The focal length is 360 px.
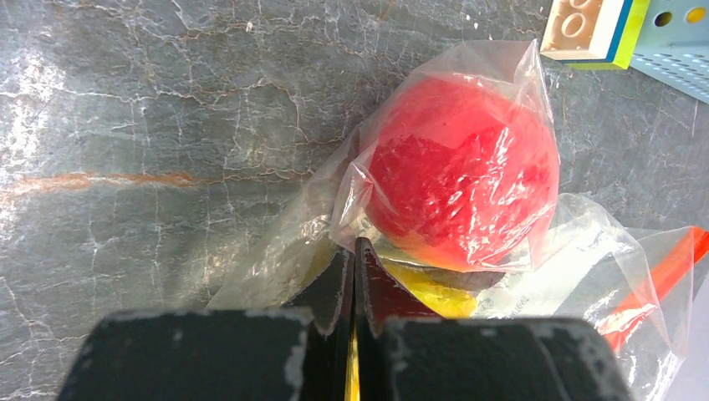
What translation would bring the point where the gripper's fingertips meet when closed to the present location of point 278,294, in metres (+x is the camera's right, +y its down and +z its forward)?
(-0.035, 0.023, 0.013)

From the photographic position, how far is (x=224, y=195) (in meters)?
0.151

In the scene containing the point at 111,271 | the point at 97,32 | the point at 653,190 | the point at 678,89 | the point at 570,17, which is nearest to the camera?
the point at 97,32

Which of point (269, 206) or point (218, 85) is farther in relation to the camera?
point (269, 206)

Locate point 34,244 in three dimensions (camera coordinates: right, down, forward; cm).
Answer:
(-11.1, 1.5, 12.2)

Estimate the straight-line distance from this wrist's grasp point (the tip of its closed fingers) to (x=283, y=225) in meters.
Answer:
0.040

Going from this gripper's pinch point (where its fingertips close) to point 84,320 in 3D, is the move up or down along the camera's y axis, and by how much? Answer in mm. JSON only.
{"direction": "down", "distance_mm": 27}

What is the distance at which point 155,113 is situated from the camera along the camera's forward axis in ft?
0.425

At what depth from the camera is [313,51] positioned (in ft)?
0.500

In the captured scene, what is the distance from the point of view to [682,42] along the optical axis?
209 mm

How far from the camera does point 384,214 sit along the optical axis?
0.435 ft

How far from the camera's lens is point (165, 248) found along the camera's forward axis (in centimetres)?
14.5

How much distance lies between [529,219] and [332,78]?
10.1 centimetres

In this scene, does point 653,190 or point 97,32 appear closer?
point 97,32

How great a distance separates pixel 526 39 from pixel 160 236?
224 mm

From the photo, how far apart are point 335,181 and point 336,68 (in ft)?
0.165

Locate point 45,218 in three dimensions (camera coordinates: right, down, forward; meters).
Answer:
(-0.107, 0.006, 0.122)

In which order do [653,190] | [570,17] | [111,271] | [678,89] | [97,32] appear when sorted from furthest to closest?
[653,190] → [678,89] → [570,17] → [111,271] → [97,32]

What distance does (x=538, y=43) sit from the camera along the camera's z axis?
0.726ft

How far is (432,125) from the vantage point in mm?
124

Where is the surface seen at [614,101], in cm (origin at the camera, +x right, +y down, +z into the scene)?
(20.5, -8.1, 28.9)

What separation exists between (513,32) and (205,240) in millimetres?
201

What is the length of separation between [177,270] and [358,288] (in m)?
0.093

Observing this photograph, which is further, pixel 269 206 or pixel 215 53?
pixel 269 206

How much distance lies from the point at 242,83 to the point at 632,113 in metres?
0.330

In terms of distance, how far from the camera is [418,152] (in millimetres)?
124

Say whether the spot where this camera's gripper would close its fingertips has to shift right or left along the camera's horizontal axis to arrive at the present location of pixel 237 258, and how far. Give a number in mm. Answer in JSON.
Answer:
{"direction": "left", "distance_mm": 53}
